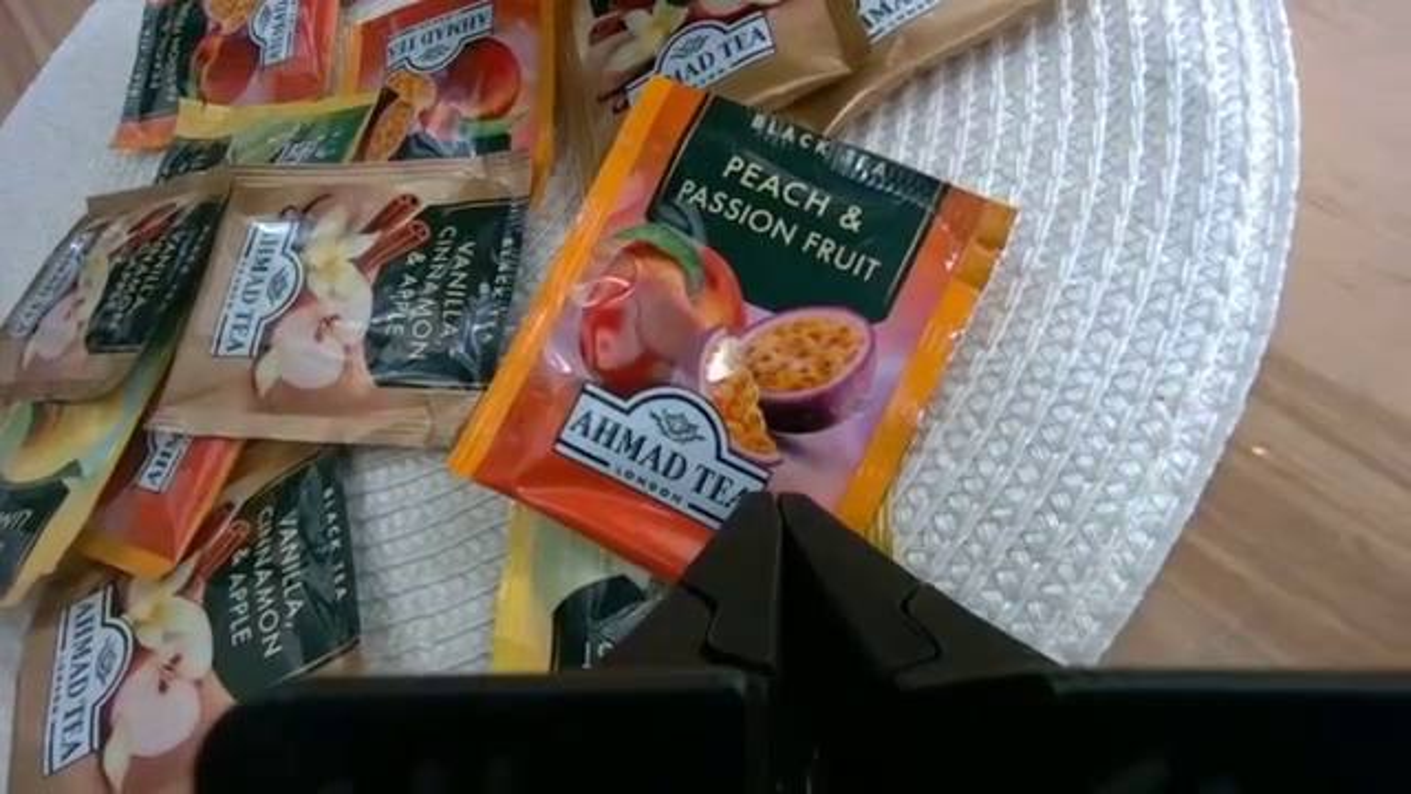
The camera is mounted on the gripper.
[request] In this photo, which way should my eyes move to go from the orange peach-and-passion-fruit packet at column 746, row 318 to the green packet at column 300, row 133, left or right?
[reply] left
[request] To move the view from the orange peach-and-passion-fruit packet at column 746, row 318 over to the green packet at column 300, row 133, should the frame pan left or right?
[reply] left
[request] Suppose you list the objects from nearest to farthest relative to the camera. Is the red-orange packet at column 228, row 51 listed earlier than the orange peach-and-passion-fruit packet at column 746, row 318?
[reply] no
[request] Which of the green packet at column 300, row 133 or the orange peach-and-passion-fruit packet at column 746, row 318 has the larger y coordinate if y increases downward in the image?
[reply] the orange peach-and-passion-fruit packet
